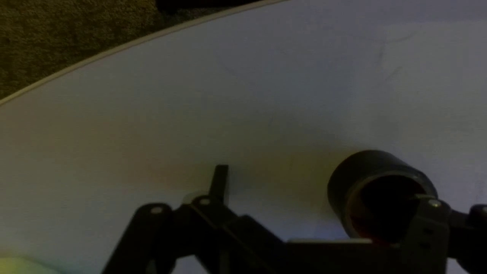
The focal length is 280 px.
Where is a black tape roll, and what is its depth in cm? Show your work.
Position in the image: (376, 185)
Edge pixels: (345, 230), (404, 162)
Span in the image = √((404 - 345)² + (230 - 162)²) = 90 px
True span ≈ 4.6 cm
Depth = focal length · true span / span in the image = 280 · 4.6 / 90 = 14.3 cm
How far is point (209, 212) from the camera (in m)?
0.11
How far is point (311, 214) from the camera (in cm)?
16.7
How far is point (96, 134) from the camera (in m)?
0.16
